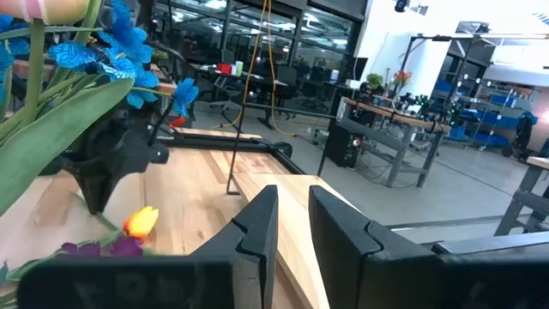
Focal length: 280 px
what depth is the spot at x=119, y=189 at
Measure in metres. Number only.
0.47
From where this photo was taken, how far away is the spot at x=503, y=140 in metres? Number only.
5.05
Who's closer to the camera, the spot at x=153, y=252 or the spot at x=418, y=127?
spot at x=153, y=252
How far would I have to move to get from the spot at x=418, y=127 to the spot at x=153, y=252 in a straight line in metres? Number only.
3.31
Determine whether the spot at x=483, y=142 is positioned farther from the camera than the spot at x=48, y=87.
yes
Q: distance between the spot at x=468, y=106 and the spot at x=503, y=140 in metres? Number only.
0.95
